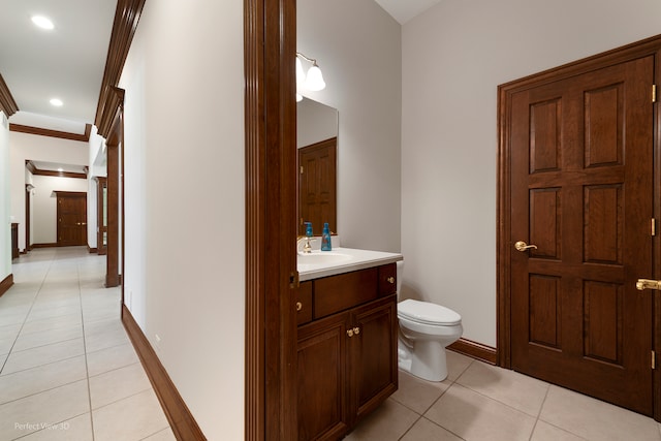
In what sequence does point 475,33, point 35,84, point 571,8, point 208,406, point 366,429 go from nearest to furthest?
point 208,406, point 366,429, point 571,8, point 475,33, point 35,84

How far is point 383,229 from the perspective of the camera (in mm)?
2523

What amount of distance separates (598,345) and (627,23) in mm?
1924

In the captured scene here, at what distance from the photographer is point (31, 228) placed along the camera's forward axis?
9.15 m

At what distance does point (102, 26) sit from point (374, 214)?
3.11m

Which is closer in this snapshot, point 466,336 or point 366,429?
point 366,429

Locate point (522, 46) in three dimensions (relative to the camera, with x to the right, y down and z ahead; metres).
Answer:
(1.38, -1.25, 2.00)

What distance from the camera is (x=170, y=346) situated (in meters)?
1.54

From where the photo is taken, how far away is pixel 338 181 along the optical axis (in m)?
2.18

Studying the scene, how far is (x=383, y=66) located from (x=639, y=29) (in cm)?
162

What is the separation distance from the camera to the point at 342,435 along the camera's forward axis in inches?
49.5

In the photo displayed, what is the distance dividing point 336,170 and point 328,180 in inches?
3.9

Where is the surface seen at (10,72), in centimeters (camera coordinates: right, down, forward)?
(-398, -184, 345)

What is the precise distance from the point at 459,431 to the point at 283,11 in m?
2.01

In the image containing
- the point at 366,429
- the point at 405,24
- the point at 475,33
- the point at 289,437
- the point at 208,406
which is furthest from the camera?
the point at 405,24

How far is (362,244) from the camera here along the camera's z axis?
2.35 metres

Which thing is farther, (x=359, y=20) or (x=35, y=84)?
(x=35, y=84)

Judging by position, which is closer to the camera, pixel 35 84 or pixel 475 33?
pixel 475 33

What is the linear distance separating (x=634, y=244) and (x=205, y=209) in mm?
2337

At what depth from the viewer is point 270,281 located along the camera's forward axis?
85cm

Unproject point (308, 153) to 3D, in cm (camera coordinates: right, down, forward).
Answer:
(-16, -50, 205)

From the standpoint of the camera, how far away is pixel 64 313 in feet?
10.1

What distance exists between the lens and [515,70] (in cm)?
203
